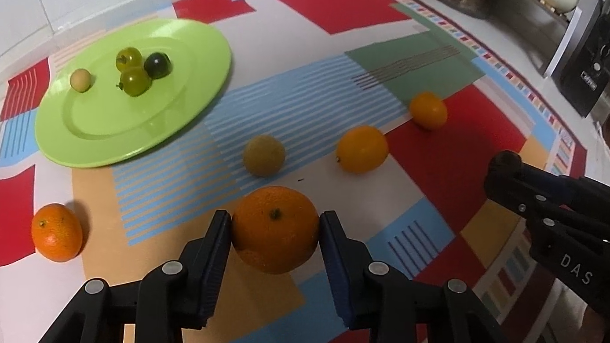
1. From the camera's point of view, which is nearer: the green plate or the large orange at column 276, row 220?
large orange
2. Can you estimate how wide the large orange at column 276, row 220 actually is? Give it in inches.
1.4
